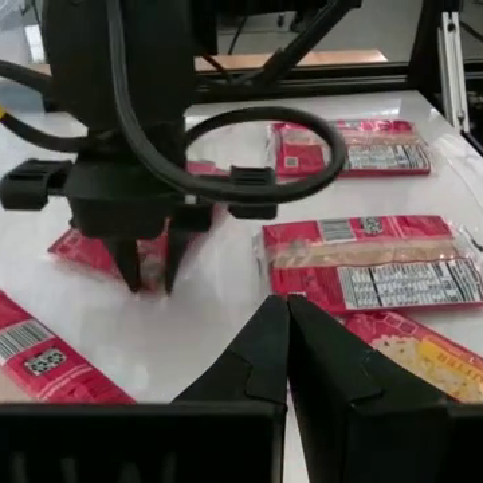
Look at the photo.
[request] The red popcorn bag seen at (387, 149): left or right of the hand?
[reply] Right.
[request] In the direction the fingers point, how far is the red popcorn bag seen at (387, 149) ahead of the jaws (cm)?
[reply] That'd be 37cm.
